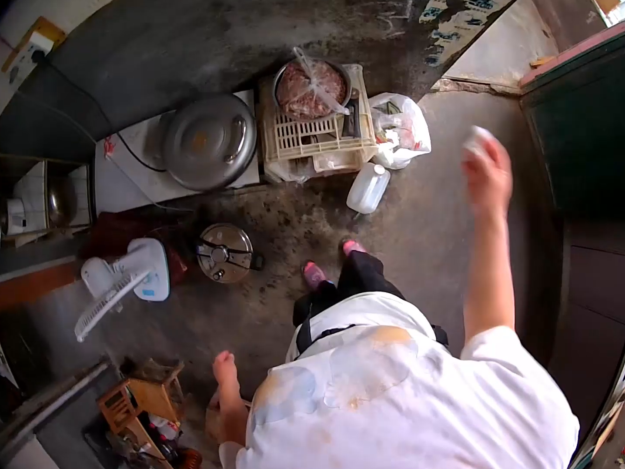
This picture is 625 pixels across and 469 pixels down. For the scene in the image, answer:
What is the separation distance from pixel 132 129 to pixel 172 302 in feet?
3.33

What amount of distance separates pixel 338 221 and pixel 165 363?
1.38m

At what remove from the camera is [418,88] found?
958 mm

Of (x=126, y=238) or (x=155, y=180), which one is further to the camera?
(x=126, y=238)

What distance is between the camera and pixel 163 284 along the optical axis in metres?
1.01

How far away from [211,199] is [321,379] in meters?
1.09

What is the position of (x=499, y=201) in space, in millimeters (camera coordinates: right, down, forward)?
(291, -55, 340)

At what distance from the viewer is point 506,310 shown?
1.078 feet

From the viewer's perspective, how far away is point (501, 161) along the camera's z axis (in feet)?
1.08

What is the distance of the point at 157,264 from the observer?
0.98m

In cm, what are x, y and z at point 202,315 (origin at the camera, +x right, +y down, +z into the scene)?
(-61.6, 43.7, 133.7)

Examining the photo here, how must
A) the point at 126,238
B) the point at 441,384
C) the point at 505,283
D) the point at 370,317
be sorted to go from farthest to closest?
1. the point at 126,238
2. the point at 370,317
3. the point at 505,283
4. the point at 441,384

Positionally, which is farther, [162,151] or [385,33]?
[162,151]

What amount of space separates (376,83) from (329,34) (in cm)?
40.4

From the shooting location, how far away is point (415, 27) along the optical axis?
53.6cm

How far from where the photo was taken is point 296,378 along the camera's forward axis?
0.943 ft

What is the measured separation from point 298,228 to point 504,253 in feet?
3.45

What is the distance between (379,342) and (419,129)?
0.94m

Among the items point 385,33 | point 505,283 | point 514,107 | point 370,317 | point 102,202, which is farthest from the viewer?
point 514,107

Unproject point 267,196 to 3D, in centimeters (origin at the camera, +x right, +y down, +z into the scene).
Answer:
(-22.1, -18.3, 128.1)

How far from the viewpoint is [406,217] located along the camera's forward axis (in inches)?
50.28

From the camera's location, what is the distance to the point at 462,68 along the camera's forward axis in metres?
1.11

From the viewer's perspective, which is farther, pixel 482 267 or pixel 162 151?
pixel 162 151
